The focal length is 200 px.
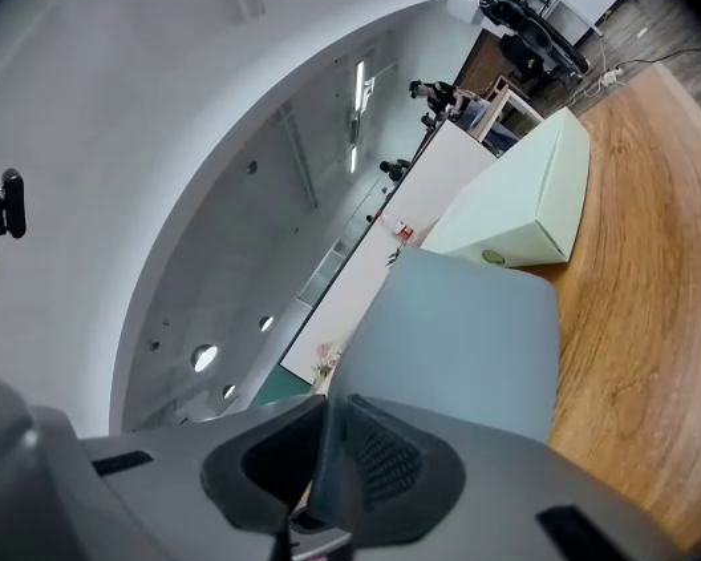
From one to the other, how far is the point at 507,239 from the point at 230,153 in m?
1.669

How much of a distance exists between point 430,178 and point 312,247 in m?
4.366

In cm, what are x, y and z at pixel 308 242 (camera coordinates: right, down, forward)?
(-107.3, -99.1, 513.2)

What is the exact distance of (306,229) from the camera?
5163 mm

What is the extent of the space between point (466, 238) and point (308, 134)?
4.429m

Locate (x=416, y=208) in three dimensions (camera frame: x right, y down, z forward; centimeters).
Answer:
(33.1, -36.6, 97.9)

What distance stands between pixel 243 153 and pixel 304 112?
1.414 metres

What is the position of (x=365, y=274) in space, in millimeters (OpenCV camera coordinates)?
(73, -29, 952)

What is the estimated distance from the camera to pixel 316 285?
5.201 metres

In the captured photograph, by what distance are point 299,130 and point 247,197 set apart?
1.557 metres

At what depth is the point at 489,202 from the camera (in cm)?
24.7

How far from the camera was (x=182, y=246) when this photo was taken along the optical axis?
8.050 ft

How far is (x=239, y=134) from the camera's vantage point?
3.779 feet

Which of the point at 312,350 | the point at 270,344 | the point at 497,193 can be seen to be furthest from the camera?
the point at 270,344

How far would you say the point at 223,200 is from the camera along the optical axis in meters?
2.739

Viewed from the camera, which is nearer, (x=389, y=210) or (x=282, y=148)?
(x=389, y=210)

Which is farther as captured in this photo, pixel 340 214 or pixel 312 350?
pixel 340 214

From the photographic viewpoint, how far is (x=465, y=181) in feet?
3.298

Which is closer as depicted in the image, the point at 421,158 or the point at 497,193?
the point at 497,193

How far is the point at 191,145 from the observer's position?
1.055m

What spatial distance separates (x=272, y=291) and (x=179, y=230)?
12.997ft

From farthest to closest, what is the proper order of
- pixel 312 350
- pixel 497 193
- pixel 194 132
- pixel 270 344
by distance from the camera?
1. pixel 270 344
2. pixel 194 132
3. pixel 312 350
4. pixel 497 193

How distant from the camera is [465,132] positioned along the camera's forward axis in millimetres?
1032
